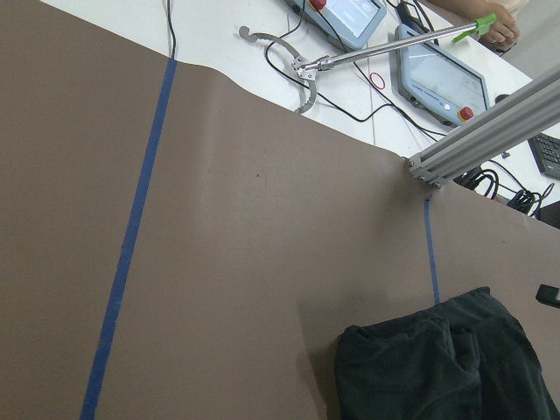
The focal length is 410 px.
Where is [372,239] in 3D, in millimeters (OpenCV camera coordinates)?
(118, 35, 524)

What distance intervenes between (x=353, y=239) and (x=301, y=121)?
17.0cm

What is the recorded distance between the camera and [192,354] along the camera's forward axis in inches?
14.01

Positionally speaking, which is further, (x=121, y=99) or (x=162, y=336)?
(x=121, y=99)

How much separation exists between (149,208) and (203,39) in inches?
15.21

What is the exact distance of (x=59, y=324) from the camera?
314 mm

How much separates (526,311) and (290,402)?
45.4 centimetres

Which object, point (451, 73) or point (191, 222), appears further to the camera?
point (451, 73)

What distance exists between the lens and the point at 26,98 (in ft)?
1.208

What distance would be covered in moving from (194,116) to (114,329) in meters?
0.240

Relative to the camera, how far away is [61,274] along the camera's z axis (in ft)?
1.075

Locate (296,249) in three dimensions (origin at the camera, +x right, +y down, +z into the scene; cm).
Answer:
(1.8, 4.2, 45.6)

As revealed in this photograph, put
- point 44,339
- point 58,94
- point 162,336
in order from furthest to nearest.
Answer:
point 58,94 → point 162,336 → point 44,339

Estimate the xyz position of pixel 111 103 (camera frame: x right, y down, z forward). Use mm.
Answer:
(-170, -109, 409)

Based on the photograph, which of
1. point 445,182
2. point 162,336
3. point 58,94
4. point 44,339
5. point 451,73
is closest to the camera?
point 44,339

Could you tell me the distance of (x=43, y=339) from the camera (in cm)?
30.4

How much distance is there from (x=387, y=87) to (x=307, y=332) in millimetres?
636

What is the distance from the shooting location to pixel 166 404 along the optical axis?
33.0 centimetres

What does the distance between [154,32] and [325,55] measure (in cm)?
34.6

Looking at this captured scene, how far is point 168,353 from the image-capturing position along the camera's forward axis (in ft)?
1.136

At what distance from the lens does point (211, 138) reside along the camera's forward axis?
17.94 inches

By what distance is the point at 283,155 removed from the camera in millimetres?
502
